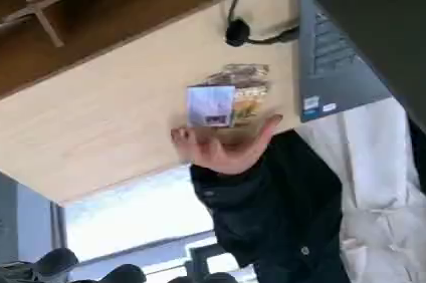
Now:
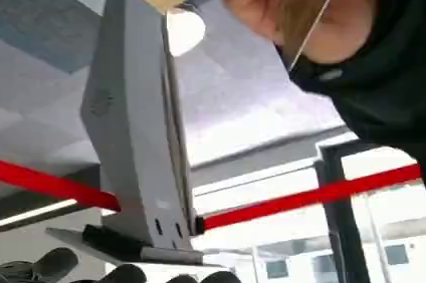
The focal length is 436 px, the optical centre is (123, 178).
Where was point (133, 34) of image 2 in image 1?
hidden
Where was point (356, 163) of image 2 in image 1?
[216, 262]
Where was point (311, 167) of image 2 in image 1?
[183, 265]
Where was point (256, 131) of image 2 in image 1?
[133, 234]
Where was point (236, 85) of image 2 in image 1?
[115, 196]
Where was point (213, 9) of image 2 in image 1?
hidden
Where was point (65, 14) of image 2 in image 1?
out of view
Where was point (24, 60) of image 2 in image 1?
out of view
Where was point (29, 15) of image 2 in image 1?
out of view
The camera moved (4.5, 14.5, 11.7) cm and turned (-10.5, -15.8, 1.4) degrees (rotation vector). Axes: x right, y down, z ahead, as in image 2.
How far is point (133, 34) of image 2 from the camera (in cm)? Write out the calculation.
Match in image 1: hidden, so can't triangulate
Depth by eye ≈ 143.9 cm
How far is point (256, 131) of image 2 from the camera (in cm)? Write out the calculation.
Match in image 1: (133, 234)
Lens distortion: small
With the camera's turn undone = (133, 234) rotated by (10.5, 15.8, -1.4) degrees = (258, 152)
Parallax in y = 152 - 131 = 21 px
Pixels from centre = 152 - 178 = -26 px
Depth = (focal length × move down - pixels from centre × move ahead) / parallax = (436 × 14.5 - (-26) × 11.7) / 21 = (6322 - (-304.2)) / 21 = 6626.2 / 21 = 315.5 cm
